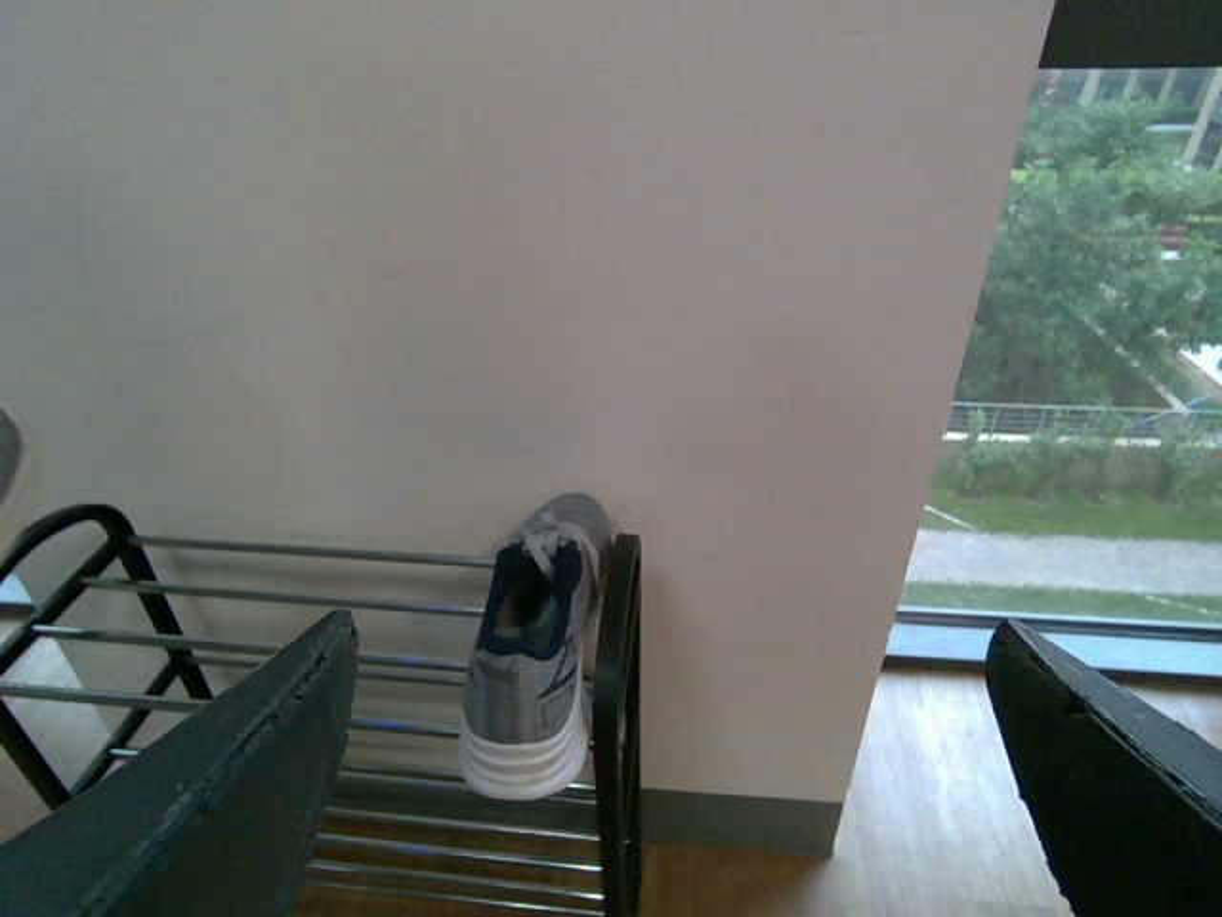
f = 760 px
Query: With the gripper opened to 8 centimetres, will the grey knit sneaker @ <524, 736> fit between the fingers?
Result: yes
Query: Next: overall length of the grey knit sneaker @ <524, 736>. No need to be exact.
Result: Around 21 centimetres, longest side.
Query: How far is the rack from where the picture was taken? No need to be exact.
Result: Somewhere near 72 centimetres.
